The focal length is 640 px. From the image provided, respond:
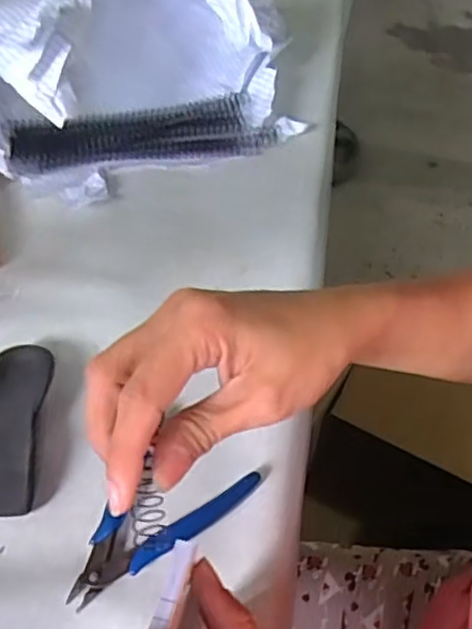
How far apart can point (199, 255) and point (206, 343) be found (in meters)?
0.289

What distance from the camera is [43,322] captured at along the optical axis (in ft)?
1.596

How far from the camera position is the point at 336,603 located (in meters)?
0.507

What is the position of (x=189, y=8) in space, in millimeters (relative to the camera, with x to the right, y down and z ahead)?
(-40, -293, 660)

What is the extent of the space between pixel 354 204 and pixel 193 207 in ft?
4.107

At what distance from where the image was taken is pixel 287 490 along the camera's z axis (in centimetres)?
38.1

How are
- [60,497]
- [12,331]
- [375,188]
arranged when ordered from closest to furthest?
[60,497] → [12,331] → [375,188]

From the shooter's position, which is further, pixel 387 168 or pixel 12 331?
pixel 387 168

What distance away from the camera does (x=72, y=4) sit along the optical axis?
1.807 ft

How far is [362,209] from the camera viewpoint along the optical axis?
68.11 inches

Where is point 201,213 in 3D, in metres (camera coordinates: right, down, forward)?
(-0.025, -0.082, 0.553)

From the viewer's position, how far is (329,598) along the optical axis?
512 mm

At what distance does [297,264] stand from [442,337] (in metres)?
0.228

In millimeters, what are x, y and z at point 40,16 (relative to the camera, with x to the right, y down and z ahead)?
(-138, -213, 508)

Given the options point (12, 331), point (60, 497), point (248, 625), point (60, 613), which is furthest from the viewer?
point (12, 331)

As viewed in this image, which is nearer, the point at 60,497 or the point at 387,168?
the point at 60,497

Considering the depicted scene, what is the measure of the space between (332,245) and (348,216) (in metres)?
0.113

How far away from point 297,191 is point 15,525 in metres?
0.360

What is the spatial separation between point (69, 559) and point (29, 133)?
0.396m

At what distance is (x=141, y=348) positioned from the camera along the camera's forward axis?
0.854 ft

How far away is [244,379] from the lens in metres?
0.257

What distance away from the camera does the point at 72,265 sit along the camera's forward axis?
0.519 m

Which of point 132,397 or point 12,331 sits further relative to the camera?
point 12,331
